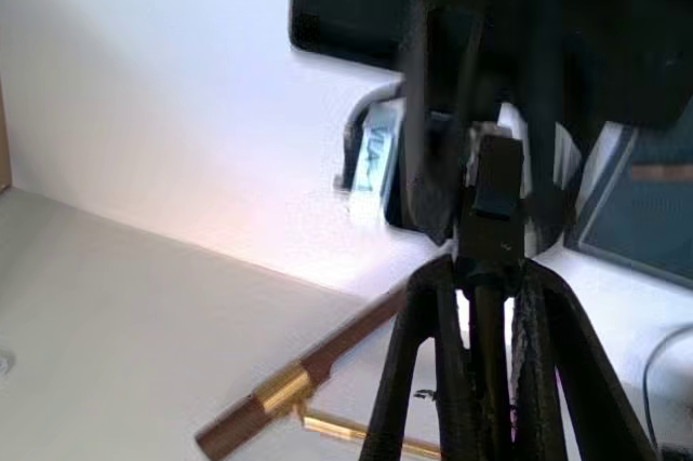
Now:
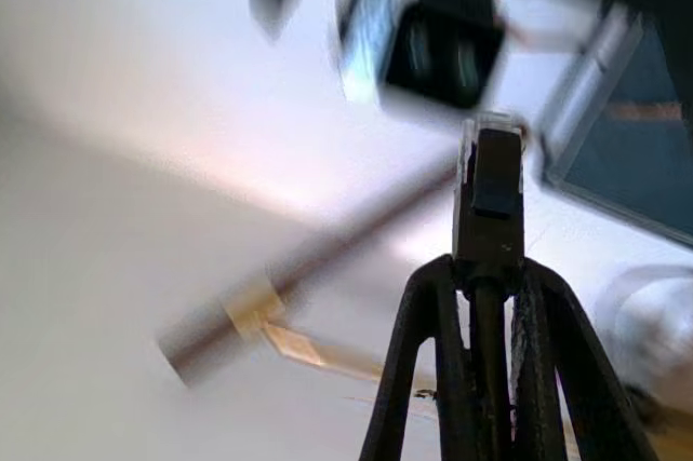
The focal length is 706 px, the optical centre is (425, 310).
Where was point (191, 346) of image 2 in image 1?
[224, 433]
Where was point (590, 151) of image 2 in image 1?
[615, 213]
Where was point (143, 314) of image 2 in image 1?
[172, 396]
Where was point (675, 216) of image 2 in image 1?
out of view
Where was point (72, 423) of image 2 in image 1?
out of view
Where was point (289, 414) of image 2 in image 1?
out of view
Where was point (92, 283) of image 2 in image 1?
[122, 367]
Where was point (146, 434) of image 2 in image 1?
out of view
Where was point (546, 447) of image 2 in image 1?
on the gripper
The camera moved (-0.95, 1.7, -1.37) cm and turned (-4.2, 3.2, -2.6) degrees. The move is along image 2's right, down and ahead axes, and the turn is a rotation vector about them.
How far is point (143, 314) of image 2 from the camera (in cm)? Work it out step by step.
Same point in image 1: (172, 396)
Lens distortion: small
Corrected for the turn = (172, 396) rotated by (4.2, -3.2, 2.6) degrees = (126, 333)
Disparity in y = 333 - 314 = 19 px
Pixels from centre = 333 - 310 = 23 px
Depth = (focal length * move down - pixels from centre * move ahead) / disparity = (706 * 1.7 - 23 * (-1.37)) / 19 = (1200.2 - (-31.51)) / 19 = 1231.71 / 19 = 64.8 cm
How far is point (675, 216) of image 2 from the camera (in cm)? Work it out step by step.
Same point in image 1: out of view, so can't triangulate
Depth: about 62.3 cm
